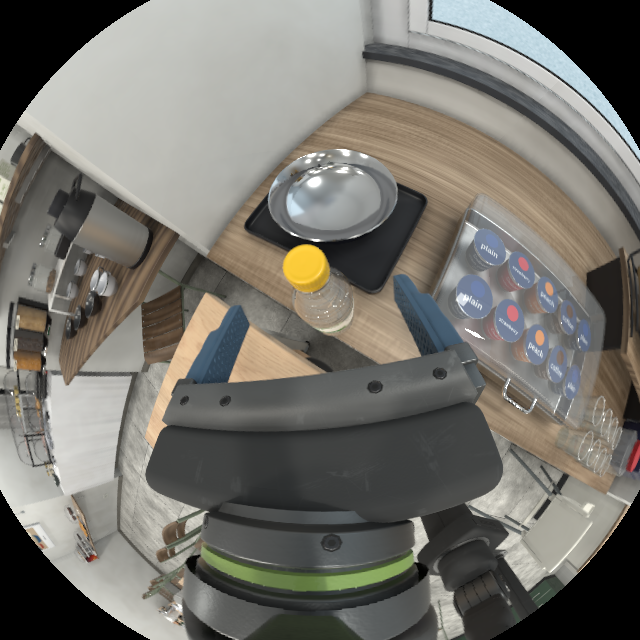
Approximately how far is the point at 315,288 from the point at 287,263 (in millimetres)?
27

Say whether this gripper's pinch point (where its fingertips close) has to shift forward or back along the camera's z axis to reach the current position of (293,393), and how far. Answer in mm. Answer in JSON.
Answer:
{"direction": "back", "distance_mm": 88}

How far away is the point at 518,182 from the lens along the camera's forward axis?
0.330 metres

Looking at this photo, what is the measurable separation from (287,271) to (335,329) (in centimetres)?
13.0

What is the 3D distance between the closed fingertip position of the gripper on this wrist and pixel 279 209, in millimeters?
278

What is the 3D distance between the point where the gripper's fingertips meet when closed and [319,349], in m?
1.116

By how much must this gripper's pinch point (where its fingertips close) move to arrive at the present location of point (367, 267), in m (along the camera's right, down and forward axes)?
(0.083, -0.075, 0.201)

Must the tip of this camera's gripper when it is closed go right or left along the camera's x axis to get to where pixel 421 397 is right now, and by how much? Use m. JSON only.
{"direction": "right", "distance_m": 0.031}

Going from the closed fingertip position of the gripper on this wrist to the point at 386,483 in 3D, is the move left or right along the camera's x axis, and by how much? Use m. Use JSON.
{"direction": "right", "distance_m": 0.018}

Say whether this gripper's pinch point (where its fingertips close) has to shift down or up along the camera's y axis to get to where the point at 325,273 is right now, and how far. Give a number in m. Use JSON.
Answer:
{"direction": "up", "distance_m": 0.019}

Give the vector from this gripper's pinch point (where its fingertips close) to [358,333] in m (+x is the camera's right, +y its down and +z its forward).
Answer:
(0.064, 0.035, 0.191)

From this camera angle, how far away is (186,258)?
1.367 metres

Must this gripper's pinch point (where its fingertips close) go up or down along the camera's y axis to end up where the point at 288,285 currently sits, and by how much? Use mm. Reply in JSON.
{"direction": "up", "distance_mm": 47}

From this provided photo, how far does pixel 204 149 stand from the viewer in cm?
26.0

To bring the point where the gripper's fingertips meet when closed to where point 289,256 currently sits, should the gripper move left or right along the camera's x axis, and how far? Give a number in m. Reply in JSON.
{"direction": "left", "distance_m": 0.019}

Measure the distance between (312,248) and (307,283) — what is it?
1.00 inches

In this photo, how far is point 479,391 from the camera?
0.210ft

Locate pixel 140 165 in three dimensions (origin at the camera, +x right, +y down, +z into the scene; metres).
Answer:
(-0.263, -0.227, 0.183)

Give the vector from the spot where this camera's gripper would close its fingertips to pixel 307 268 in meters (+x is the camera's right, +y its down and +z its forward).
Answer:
(-0.006, -0.021, -0.011)

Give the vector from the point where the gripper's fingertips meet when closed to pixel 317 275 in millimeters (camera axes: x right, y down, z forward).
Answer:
(1, -16, -13)
